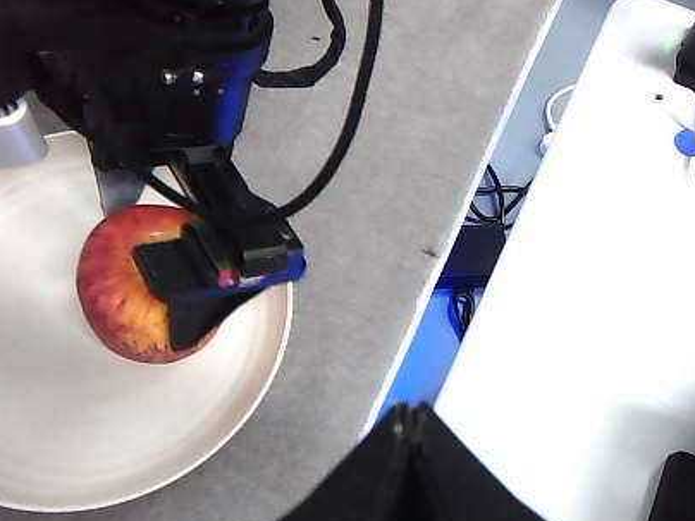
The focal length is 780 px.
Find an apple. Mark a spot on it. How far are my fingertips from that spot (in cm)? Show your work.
Where the fingertips would meet: pixel (409, 428), depth ≈ 13.3 cm
Apple: pixel (128, 317), depth ≈ 33.3 cm
Forward = object depth - fingertip depth = 33.3 - 13.3 = 20.0 cm
Right of the fingertips ≈ -12.0 cm
Down from the fingertips ≈ -0.7 cm
Total distance = √(forward² + right² + down²) = √(20.0² + (-12.0)² + (-0.7)²) = 23.3 cm
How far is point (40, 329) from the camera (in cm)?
40.0
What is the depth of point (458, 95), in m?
0.491
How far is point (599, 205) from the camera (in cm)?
47.0
